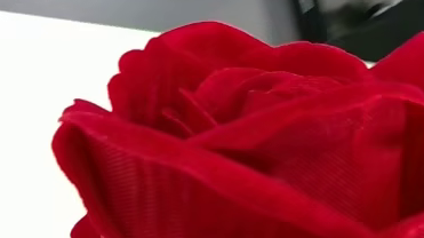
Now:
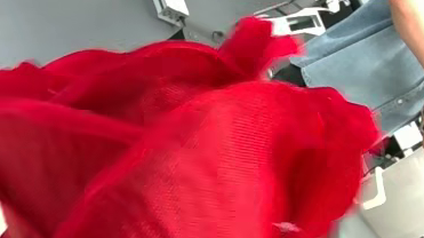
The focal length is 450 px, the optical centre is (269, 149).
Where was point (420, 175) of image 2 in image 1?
out of view
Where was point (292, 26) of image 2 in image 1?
out of view
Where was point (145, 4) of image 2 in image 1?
out of view
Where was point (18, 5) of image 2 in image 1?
out of view
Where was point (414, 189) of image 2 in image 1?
out of view
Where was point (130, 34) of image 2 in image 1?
out of view
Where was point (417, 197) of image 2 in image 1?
out of view
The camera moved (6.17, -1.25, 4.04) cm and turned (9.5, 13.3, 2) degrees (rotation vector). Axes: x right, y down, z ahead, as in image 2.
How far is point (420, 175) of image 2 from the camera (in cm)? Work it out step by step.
In image 1: out of view, so can't triangulate
Estimated depth ≈ 197.4 cm
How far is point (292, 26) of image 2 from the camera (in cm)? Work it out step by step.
In image 1: out of view, so can't triangulate
Estimated depth ≈ 205.7 cm
